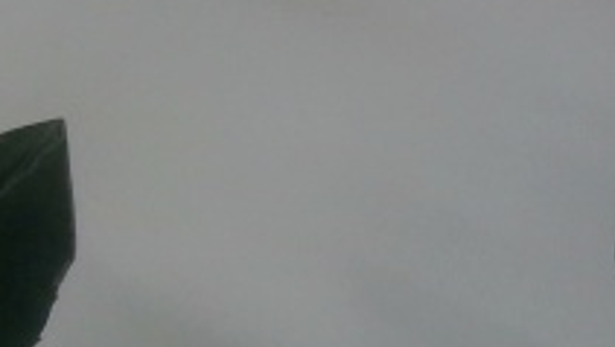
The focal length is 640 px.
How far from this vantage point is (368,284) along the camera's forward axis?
8.42 inches

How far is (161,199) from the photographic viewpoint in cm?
24.0

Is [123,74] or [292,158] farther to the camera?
[123,74]

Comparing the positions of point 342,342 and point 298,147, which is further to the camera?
point 298,147

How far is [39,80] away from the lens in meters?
0.293

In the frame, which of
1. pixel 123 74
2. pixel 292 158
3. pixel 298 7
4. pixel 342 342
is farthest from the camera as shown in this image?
pixel 298 7

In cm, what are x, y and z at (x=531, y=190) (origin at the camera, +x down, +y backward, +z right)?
(0.6, -24.4, 8.5)

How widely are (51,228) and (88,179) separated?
0.563ft

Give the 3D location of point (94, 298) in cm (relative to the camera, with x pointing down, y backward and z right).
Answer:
(4.1, -20.8, -7.0)

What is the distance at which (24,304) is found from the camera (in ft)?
0.255

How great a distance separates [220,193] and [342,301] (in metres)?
0.064

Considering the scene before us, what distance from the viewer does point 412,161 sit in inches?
10.04

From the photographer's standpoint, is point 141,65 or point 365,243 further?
point 141,65

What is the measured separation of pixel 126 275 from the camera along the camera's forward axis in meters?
0.215

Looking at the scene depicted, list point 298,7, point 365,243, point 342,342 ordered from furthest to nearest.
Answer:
point 298,7 → point 365,243 → point 342,342

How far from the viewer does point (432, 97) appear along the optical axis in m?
0.285

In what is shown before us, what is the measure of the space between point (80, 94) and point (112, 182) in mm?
62

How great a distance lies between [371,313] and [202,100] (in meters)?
0.127

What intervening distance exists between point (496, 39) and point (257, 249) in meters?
0.175

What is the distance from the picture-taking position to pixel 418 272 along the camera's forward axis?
21.7 centimetres

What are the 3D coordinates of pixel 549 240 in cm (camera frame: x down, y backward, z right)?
(2.3, -22.7, 8.4)

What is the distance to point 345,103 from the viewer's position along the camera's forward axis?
0.922ft

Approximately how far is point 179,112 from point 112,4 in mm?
109
